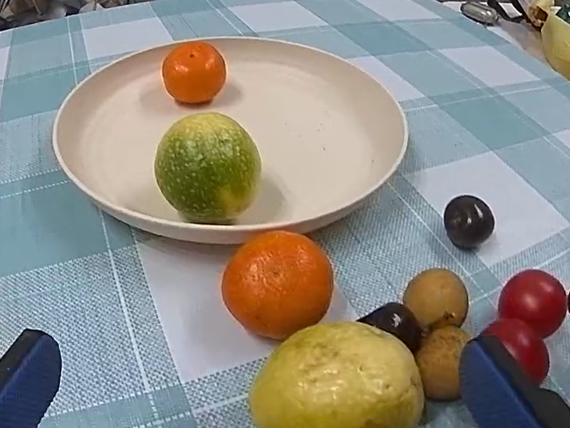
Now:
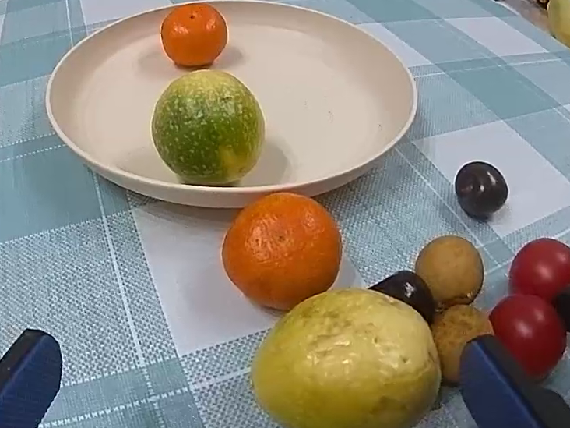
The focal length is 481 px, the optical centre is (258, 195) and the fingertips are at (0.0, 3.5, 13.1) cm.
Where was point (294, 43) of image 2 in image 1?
[290, 80]
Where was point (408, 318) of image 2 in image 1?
[392, 348]
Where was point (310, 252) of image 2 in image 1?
[303, 287]
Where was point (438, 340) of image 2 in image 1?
[423, 363]
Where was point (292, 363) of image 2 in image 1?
[285, 389]
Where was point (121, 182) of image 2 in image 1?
[125, 218]
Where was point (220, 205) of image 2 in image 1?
[220, 241]
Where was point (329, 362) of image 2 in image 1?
[317, 389]
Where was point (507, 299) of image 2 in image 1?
[493, 325]
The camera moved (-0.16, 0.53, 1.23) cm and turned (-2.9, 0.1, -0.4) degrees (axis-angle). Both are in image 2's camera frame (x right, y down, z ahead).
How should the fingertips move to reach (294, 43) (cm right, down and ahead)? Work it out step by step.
In image 1: (290, 80)
Lens distortion: too large to triangulate
Estimated depth ≈ 31.3 cm
Right of the camera ≈ 2.4 cm
Down from the camera ≈ -10.3 cm
Offset = (right, down, depth) − fingertips = (2.4, -10.3, 31.3) − (0.0, 3.5, 13.1) = (2.4, -13.8, 18.2) cm
Between the fingers? no
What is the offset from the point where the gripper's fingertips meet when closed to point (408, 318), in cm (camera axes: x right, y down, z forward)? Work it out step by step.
In image 1: (392, 348)
Lens distortion: noticeable, but triangulation still works here
Corrected for the turn = (392, 348) rotated by (2.9, -0.1, 0.4) degrees = (388, 322)
Disparity in x = 388 − 408 = -20 px
Pixels from centre = 388 − 258 = 130 px
Depth = (focal length × move right − pixels from centre × move ahead) / disparity = (481 × (-0.16) − 130 × 1.23) / (-20) = (-76.96 − 159.9) / (-20) = -236.86 / (-20) = 11.8 cm
Right of the camera ≈ 3.9 cm
Down from the camera ≈ 3.2 cm
Offset = (right, down, depth) − fingertips = (3.9, 3.2, 11.8) − (0.0, 3.5, 13.1) = (3.9, -0.3, -1.3) cm
Between the fingers? maybe
